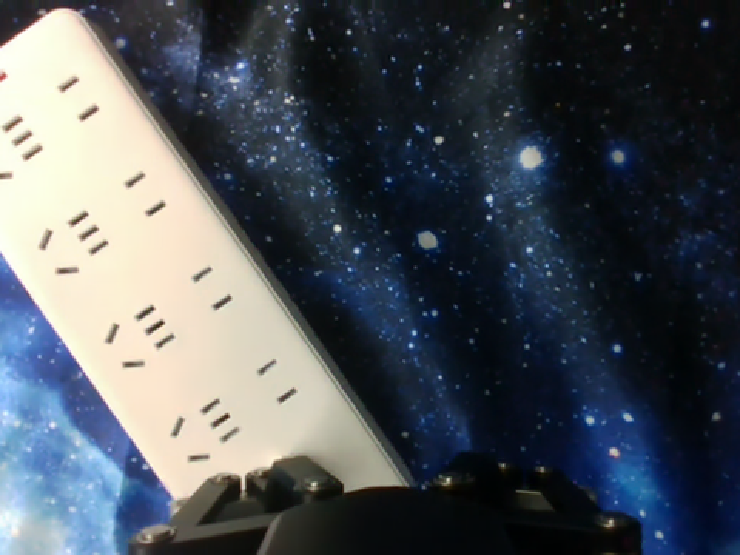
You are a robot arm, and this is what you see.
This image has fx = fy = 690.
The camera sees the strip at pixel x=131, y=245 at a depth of 25.9 centimetres.
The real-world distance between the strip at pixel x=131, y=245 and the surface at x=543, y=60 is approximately 17.5 centimetres.
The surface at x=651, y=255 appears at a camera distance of 27.7 centimetres.
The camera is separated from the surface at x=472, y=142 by 27.9 centimetres.
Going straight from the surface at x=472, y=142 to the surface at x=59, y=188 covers 15.7 centimetres.
